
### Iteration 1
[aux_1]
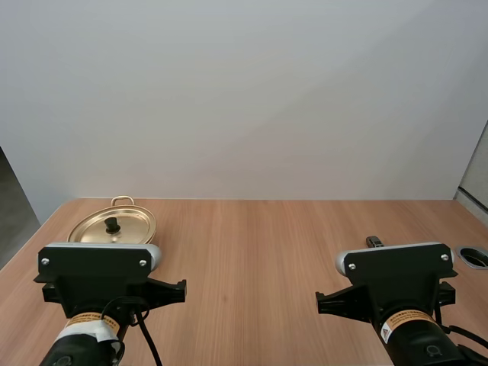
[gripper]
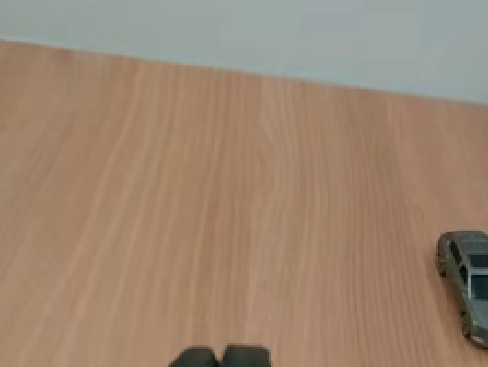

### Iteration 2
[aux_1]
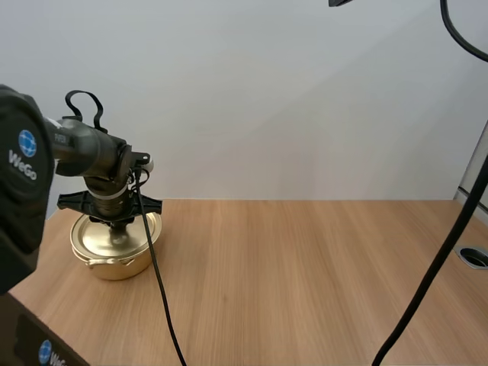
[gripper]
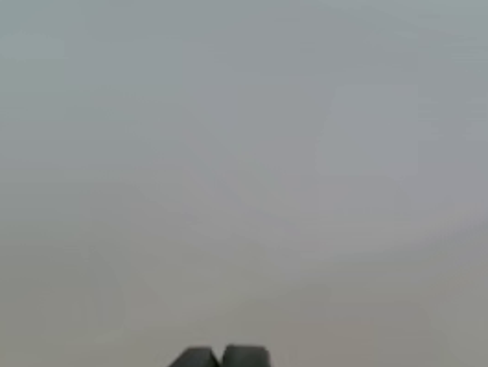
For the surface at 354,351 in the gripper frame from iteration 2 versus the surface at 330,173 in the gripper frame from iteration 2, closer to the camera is the surface at 330,173 in the gripper frame from iteration 2.
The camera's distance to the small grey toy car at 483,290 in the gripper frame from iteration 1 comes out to 30.6 cm.
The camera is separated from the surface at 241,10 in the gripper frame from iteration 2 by 34.9 cm.
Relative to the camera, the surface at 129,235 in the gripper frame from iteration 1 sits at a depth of 33.9 cm.
